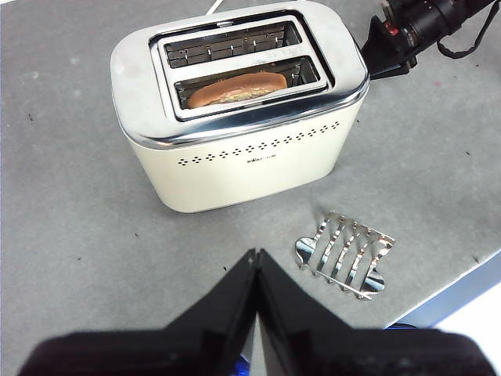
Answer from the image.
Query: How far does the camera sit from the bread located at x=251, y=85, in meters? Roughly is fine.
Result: The distance between the lens and the bread located at x=251, y=85 is 0.33 meters.
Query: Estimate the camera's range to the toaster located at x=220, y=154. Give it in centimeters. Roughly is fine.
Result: From the viewpoint of this photo, the toaster located at x=220, y=154 is 34 centimeters away.
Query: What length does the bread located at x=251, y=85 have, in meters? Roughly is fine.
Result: In real life, the bread located at x=251, y=85 is about 0.09 meters long.
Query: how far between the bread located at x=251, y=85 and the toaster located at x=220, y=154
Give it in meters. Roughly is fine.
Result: From the bread located at x=251, y=85 to the toaster located at x=220, y=154 it is 0.07 meters.
